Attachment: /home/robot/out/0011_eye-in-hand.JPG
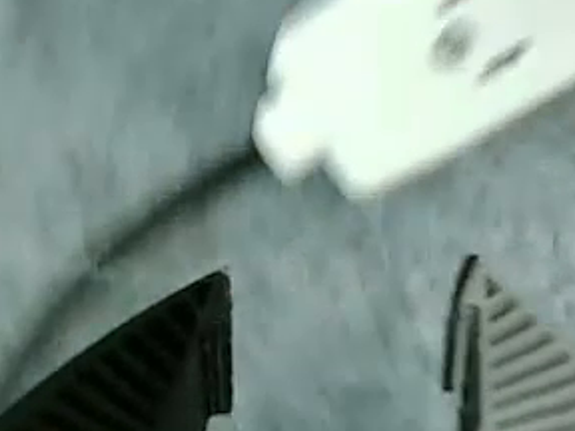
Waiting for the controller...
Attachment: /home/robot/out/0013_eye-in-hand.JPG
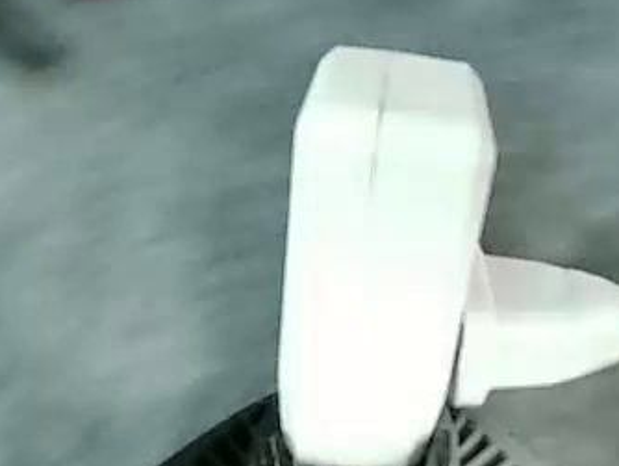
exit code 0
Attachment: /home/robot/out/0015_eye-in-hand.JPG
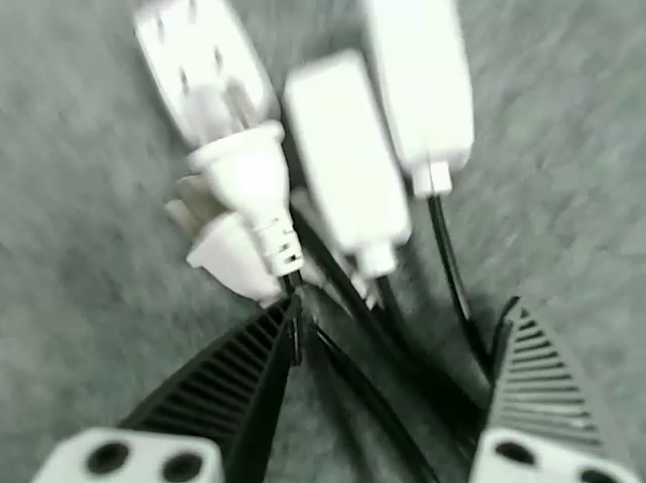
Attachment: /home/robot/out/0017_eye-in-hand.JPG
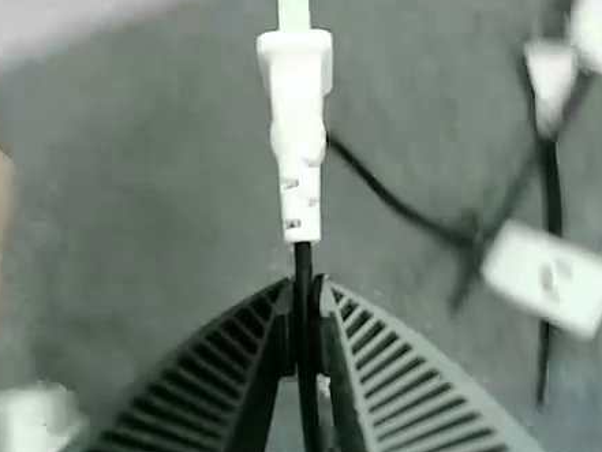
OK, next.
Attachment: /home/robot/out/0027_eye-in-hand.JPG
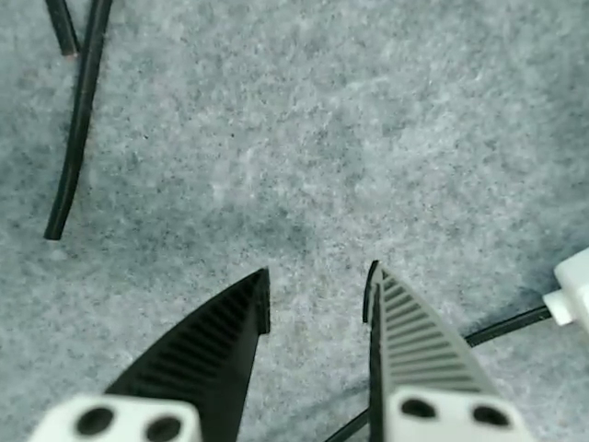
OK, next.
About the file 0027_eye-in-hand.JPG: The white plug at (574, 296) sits 13.4 cm from the camera.
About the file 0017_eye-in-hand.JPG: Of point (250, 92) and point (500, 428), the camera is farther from point (250, 92).
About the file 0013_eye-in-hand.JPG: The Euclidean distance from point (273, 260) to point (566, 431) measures 5.5 cm.
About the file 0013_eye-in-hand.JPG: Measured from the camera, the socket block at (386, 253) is 9.4 cm away.
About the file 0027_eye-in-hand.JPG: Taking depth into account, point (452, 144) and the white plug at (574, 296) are 6.3 cm apart.
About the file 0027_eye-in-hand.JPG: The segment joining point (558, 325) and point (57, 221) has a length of 18.0 cm.
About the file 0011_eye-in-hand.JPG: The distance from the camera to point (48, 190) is 16.4 cm.
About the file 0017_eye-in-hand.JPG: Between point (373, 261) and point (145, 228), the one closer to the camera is point (373, 261).
